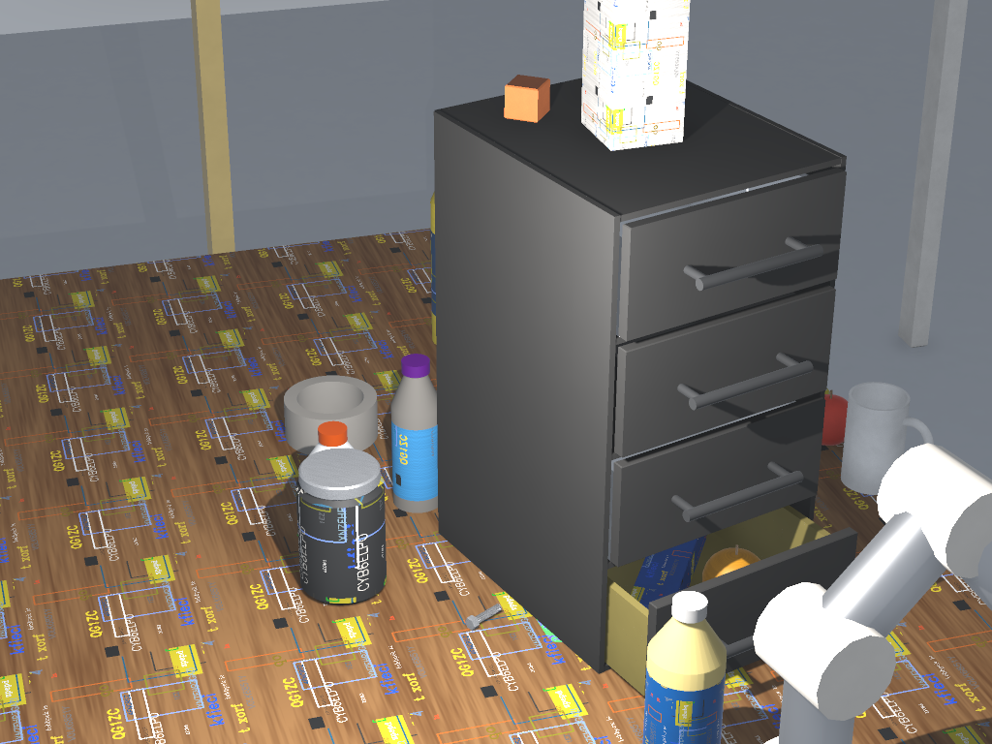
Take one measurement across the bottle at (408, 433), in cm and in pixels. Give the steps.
Actual span ≈ 4.7 cm
Endpoints: (391, 433), (436, 433)
Apparent span = 436 - 391 = 45 px
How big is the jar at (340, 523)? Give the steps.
Actual span ≈ 15.5 cm
Endpoints: (338, 447), (343, 604)
Apparent span = sqrt((343 - 338)^2 + (604 - 447)^2) = 157 px
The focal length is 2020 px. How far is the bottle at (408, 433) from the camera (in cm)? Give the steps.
Depth = focal length * actual span / apparent span = 2020 * 4.7 / 45 = 211.0 cm
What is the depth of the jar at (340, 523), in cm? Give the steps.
Depth = focal length * actual span / apparent span = 2020 * 15.5 / 157 = 199.4 cm
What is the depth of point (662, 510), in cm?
185.2
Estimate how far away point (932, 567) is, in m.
1.656
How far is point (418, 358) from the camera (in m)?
2.112
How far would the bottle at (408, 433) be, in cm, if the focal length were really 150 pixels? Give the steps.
Depth = focal length * actual span / apparent span = 150 * 4.7 / 45 = 15.7 cm
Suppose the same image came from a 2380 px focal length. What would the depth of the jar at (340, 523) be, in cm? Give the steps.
Depth = focal length * actual span / apparent span = 2380 * 15.5 / 157 = 235.0 cm
